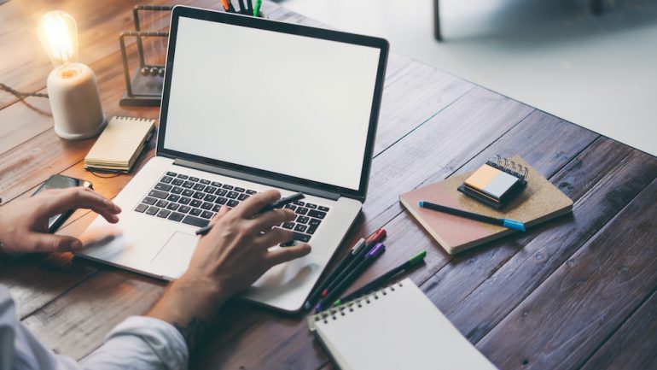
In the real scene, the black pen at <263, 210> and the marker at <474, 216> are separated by 0.9 feet, point to point.
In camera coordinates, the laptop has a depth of 4.4 feet.
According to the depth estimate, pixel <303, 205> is 4.3 feet from the camera.
